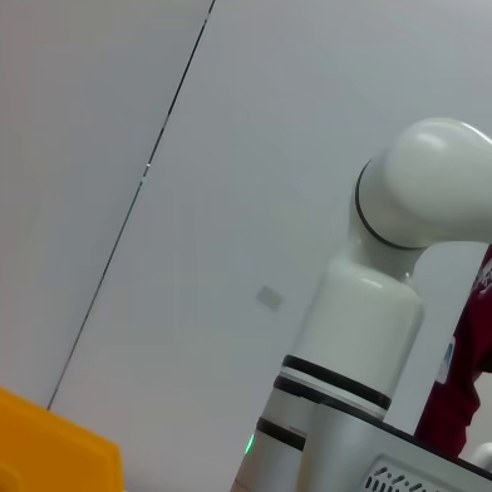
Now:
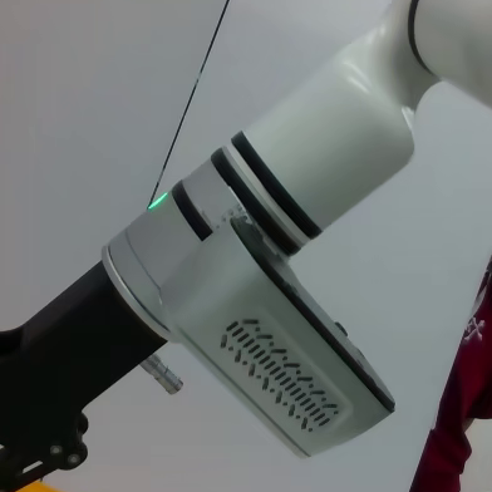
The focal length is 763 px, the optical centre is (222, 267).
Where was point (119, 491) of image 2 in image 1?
[124, 425]
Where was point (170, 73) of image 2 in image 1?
out of view
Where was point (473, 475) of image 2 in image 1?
[479, 427]
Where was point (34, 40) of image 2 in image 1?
out of view
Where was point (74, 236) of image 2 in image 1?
[81, 167]
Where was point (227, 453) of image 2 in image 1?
[233, 391]
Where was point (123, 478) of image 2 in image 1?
[128, 413]
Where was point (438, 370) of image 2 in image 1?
[448, 313]
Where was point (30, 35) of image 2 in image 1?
out of view
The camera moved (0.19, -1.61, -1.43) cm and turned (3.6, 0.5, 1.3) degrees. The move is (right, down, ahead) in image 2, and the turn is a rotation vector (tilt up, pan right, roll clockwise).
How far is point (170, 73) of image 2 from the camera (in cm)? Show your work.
Match in image 1: out of view, so can't triangulate
Depth ≈ 83.6 cm
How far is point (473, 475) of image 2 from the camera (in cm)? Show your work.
Match in image 1: (479, 427)
Lens distortion: small
Corrected for the turn = (479, 427) rotated by (-3.6, -0.5, -1.3) degrees = (480, 471)
Shift in x = 480 - 473 = 7 px, too small to triangulate
Depth ≈ 205.4 cm
